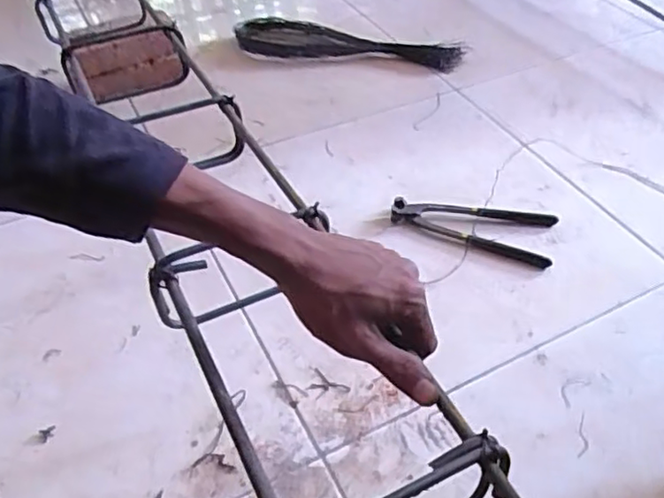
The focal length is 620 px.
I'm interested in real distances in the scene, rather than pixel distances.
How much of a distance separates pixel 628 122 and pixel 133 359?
81.6cm

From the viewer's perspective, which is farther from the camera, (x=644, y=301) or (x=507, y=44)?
(x=507, y=44)

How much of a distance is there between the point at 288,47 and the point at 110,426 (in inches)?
29.14

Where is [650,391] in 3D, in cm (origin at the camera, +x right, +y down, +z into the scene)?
(33.4, 14.9, 62.9)

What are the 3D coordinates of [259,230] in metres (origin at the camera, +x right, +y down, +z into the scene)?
(-0.040, -0.011, 0.358)

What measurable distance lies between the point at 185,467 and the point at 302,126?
0.563 m

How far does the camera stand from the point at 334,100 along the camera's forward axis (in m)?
1.036

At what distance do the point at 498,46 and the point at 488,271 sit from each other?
22.37 inches

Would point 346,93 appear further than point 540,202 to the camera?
Yes

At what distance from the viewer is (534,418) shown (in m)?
0.615

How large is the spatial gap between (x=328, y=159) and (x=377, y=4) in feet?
1.789

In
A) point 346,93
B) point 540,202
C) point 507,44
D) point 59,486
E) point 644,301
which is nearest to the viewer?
point 59,486

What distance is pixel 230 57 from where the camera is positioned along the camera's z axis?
42.82 inches

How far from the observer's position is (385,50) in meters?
1.121

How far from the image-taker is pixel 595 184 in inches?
34.08

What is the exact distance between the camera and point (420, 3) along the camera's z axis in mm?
1269

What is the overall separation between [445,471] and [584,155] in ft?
2.332

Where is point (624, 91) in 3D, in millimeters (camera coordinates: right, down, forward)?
(506, -272, 1044)

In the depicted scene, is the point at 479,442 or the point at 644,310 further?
the point at 644,310

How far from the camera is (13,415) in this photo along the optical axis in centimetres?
64.2

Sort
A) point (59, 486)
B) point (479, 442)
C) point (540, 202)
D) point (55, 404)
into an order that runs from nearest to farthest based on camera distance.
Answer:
point (479, 442) → point (59, 486) → point (55, 404) → point (540, 202)

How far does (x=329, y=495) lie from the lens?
0.572 meters

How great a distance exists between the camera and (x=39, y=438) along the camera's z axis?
0.623m
